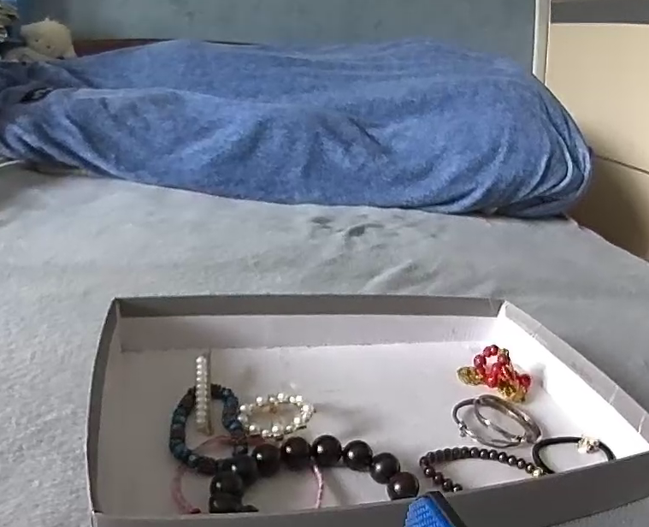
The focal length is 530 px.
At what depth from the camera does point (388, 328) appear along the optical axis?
37.0cm

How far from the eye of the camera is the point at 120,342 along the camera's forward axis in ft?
0.984

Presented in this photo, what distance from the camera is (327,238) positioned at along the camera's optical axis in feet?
2.127

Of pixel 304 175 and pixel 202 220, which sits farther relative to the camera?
pixel 304 175

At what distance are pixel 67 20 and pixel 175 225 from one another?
1.343m

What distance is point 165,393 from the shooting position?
27.2 cm

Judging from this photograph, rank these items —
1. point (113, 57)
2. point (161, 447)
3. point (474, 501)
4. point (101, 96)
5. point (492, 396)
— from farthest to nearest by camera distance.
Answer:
point (113, 57) > point (101, 96) > point (492, 396) > point (161, 447) > point (474, 501)

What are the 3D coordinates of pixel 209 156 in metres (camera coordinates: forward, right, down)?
(0.959, -0.206, -0.202)

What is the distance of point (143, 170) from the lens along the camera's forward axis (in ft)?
3.067

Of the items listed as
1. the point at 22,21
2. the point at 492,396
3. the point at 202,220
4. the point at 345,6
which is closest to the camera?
the point at 492,396

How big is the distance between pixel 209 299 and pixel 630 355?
40.4cm

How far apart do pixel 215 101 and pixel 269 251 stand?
0.570 meters

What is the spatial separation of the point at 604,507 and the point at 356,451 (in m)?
0.139

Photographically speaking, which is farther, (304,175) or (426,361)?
(304,175)

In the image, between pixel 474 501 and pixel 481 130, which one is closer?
pixel 474 501

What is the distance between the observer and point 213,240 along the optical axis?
0.572m

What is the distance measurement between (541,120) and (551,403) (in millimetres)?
917

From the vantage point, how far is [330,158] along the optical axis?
3.296ft

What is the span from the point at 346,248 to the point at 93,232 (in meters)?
0.293

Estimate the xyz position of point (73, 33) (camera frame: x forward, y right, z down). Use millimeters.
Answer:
(1519, -779, -814)

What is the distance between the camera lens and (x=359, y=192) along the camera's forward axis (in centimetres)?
100.9

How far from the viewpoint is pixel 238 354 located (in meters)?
0.329

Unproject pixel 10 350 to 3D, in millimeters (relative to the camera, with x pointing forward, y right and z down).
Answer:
(290, -199, 51)
